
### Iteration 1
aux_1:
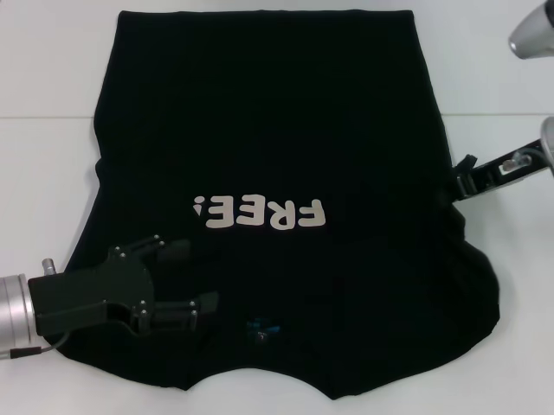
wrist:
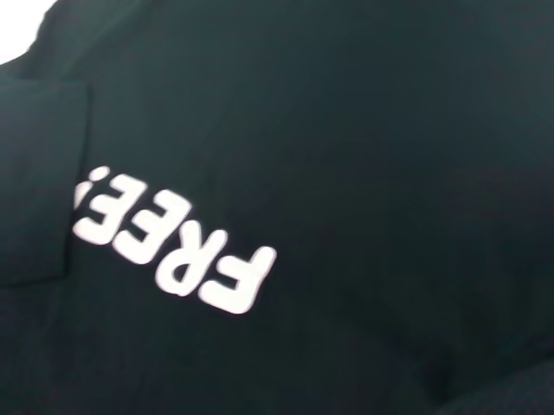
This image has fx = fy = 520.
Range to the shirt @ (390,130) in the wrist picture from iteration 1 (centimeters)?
34.5 cm or so.
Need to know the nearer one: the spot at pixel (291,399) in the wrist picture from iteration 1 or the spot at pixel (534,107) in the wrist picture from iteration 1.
The spot at pixel (291,399) in the wrist picture from iteration 1, I think.

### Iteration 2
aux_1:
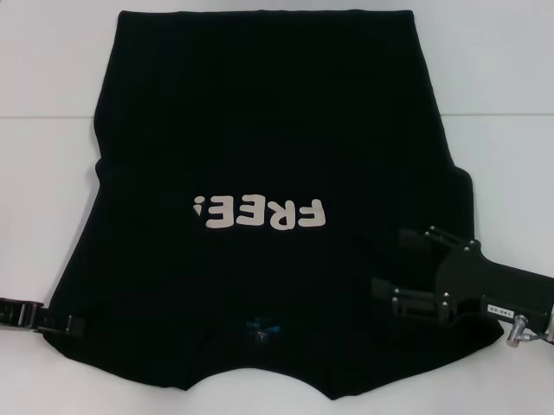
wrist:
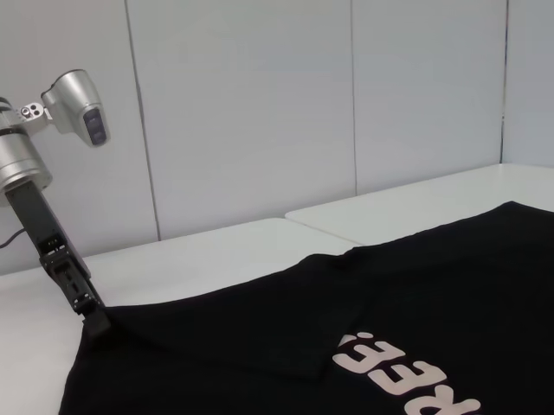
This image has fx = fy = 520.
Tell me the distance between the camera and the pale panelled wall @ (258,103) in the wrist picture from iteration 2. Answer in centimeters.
The depth is 85.5 cm.
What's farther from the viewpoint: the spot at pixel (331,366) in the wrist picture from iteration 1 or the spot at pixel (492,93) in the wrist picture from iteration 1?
The farther one is the spot at pixel (492,93) in the wrist picture from iteration 1.
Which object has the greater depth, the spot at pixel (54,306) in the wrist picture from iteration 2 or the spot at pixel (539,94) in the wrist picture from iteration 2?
The spot at pixel (539,94) in the wrist picture from iteration 2 is the more distant one.
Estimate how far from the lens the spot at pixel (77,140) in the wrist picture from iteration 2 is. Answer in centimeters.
The camera is 72.3 cm from the spot at pixel (77,140) in the wrist picture from iteration 2.
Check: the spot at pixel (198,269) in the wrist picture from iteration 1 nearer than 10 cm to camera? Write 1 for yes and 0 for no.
0
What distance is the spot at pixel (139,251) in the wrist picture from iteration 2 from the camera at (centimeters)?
I'd say 75.9 cm.
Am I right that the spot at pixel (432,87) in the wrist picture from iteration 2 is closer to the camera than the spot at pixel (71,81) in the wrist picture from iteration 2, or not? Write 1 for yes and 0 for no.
0
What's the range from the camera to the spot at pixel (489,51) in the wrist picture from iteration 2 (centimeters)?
Roughly 110.6 cm.
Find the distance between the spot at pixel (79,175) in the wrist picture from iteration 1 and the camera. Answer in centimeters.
It's about 40.1 cm away.
